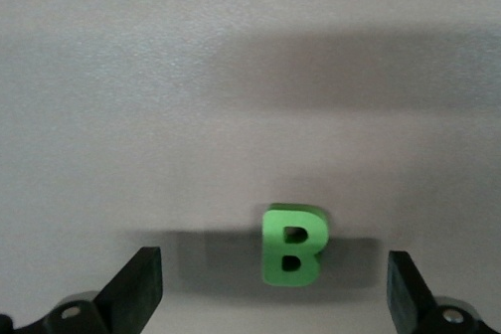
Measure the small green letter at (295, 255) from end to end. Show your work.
Physical span ≈ 3.2 cm
Edge pixels: (295, 205), (295, 285)
Span in pixels = 285 - 205 = 80 px
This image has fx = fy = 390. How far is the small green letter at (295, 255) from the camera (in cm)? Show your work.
Distance from the camera = focal length × physical span / span in pixels = 390 × 3.2 / 80 = 15.6 cm
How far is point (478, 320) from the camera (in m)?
0.105
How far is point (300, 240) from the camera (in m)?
0.149
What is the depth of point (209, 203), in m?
0.154
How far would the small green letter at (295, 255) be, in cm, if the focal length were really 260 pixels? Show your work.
Distance from the camera = focal length × physical span / span in pixels = 260 × 3.2 / 80 = 10.4 cm
